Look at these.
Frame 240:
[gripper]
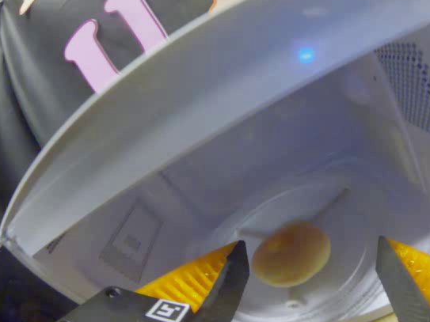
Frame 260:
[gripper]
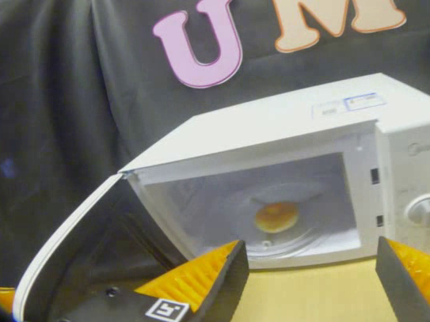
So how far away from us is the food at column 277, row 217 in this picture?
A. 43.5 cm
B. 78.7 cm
A.
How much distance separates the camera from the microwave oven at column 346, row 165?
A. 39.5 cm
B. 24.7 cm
B.
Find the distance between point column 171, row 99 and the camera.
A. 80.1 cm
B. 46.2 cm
A.
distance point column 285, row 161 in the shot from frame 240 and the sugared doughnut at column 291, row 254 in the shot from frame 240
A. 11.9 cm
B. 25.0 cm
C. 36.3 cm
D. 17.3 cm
D.
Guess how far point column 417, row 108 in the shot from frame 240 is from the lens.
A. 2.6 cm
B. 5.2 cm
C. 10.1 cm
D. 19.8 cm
C.
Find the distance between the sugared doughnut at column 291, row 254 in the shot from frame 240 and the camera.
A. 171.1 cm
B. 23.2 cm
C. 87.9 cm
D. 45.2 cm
B.
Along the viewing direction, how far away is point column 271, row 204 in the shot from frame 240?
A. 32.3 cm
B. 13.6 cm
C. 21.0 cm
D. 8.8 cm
A.
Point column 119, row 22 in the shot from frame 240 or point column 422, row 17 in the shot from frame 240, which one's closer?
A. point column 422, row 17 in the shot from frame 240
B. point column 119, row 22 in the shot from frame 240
A.
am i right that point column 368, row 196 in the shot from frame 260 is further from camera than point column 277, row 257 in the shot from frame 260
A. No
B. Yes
A.
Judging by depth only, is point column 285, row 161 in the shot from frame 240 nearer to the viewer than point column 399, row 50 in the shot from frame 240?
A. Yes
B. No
B.
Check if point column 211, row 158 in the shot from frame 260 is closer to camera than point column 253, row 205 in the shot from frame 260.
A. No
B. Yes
B.
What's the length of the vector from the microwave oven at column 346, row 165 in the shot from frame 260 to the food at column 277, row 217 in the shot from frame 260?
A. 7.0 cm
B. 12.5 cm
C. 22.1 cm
C.
